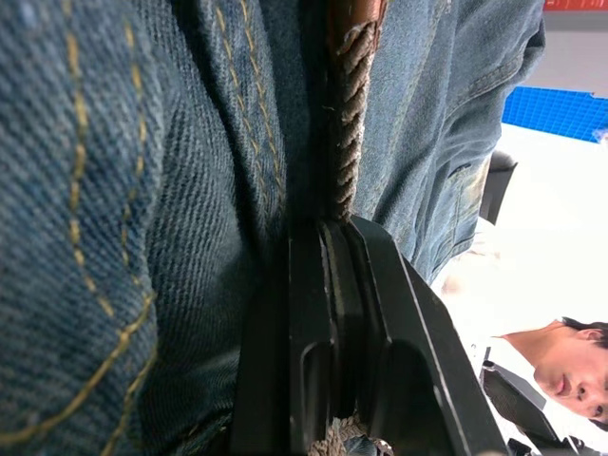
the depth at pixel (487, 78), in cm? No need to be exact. Close to 21 cm.
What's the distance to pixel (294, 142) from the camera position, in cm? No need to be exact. It's about 8 cm away.
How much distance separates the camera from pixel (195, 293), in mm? Maybe 67 mm.
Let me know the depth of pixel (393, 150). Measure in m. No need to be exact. 0.13 m from the camera.
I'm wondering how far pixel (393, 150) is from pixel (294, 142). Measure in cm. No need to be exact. It's about 6 cm.
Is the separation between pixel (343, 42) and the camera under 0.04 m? No.
